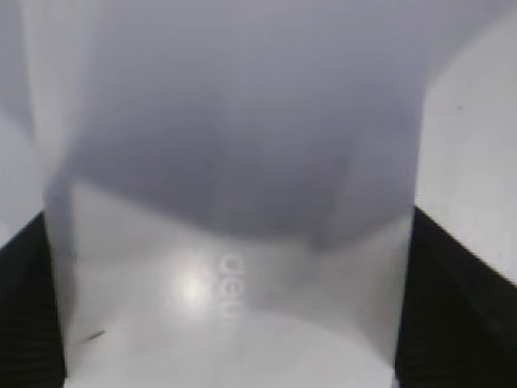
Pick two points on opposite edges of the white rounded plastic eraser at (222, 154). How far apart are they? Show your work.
Physical size: about 5.9 cm
Edges: (41, 154), (417, 154)
Size in the image = 417 - 41 = 376 px
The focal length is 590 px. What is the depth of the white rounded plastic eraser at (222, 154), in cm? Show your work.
Distance from the camera = focal length * physical size / size in the image = 590 * 5.9 / 376 = 9.3 cm
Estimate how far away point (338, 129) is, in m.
0.091
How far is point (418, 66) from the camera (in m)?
0.088
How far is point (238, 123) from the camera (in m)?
0.090
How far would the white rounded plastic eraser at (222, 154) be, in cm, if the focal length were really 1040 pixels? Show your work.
Distance from the camera = focal length * physical size / size in the image = 1040 * 5.9 / 376 = 16.3 cm
